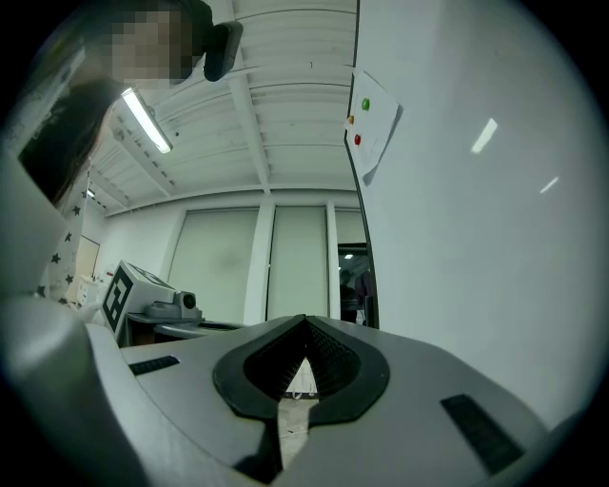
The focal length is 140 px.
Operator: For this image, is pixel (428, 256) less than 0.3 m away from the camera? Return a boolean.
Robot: true
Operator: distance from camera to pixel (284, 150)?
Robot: Depth: 1.60 m.
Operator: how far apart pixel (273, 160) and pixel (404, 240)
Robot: ~1.97 m
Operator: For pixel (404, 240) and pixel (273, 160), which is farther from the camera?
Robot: Looks like pixel (273, 160).
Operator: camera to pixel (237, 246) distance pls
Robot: 1.95 m.
